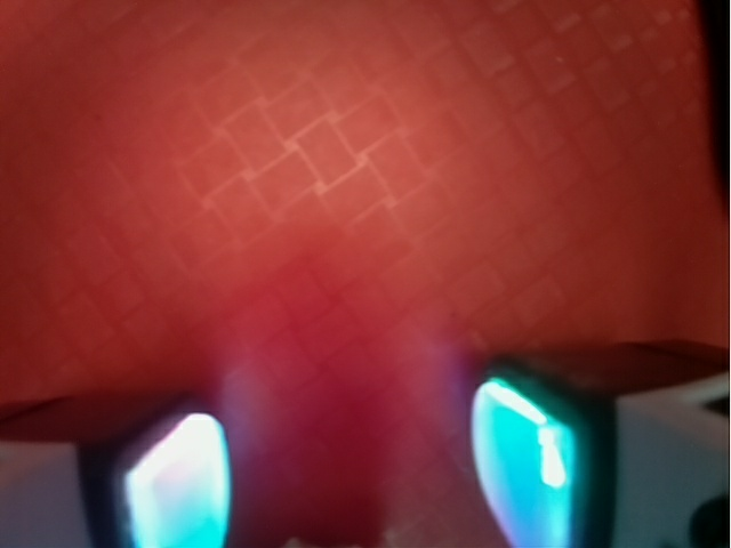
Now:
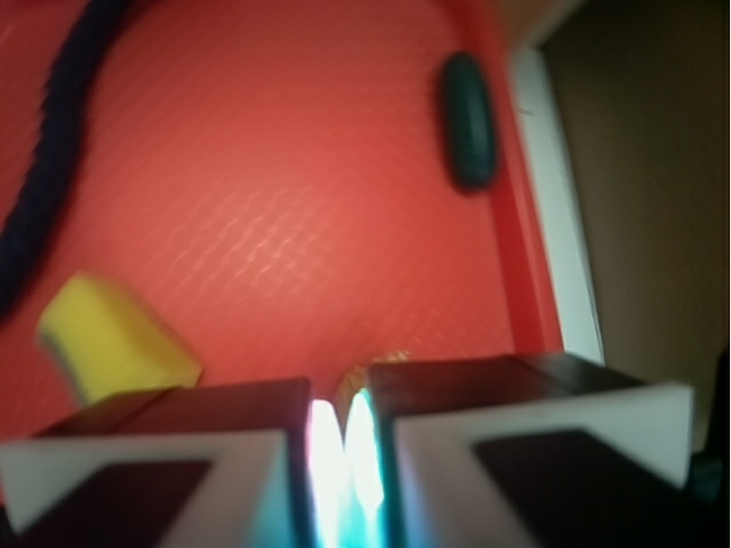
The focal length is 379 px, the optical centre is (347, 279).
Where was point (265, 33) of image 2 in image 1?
out of view
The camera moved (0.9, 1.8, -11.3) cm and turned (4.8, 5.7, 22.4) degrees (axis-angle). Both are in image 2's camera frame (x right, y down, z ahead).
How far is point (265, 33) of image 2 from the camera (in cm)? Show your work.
In image 1: out of view, so can't triangulate
Depth ~ 17.6 cm
